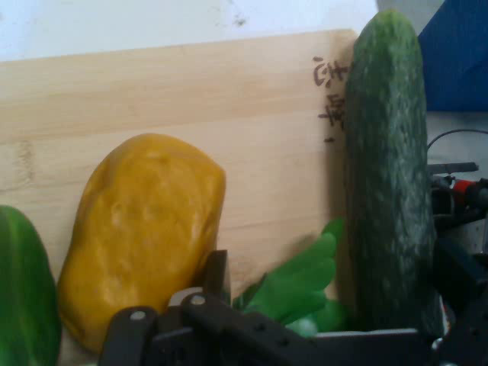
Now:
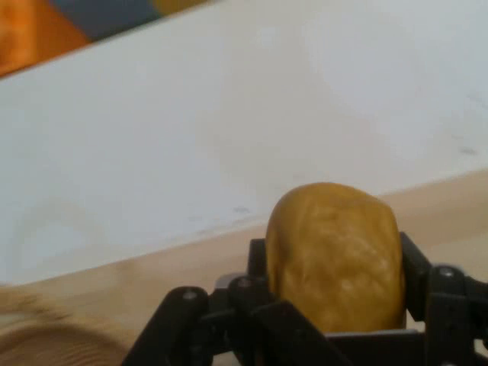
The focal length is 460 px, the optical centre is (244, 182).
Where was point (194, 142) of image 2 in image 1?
out of view
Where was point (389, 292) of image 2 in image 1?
moved
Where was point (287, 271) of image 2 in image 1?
moved
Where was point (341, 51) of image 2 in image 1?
out of view
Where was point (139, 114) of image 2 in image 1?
out of view
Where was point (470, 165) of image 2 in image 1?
[231, 39]
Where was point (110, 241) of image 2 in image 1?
out of view
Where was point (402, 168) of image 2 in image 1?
[143, 29]
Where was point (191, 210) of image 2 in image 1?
out of view
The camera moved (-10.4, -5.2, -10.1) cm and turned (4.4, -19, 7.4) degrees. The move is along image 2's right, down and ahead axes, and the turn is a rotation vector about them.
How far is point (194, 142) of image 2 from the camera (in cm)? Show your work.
In image 1: out of view, so can't triangulate
Depth ≈ 42.8 cm
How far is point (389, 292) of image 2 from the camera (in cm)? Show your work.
In image 1: it moved, so can't triangulate
Depth ≈ 14.2 cm
